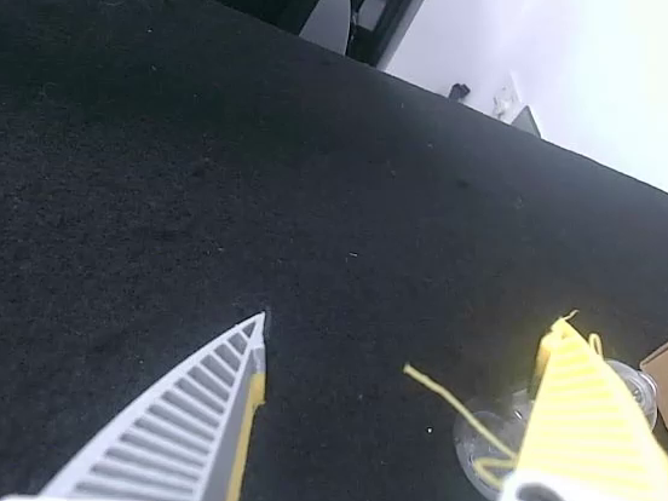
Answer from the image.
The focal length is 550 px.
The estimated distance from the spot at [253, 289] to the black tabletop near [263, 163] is 3.3 inches.
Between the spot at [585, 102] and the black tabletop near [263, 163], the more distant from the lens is the spot at [585, 102].
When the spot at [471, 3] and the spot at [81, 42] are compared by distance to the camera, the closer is the spot at [81, 42].
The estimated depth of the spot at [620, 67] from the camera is 44.5 inches.
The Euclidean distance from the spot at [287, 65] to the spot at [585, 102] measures 41.5 inches.
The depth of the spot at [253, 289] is 9.2 inches.
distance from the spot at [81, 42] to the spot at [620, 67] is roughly 44.9 inches
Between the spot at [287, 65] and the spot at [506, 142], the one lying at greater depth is the spot at [506, 142].
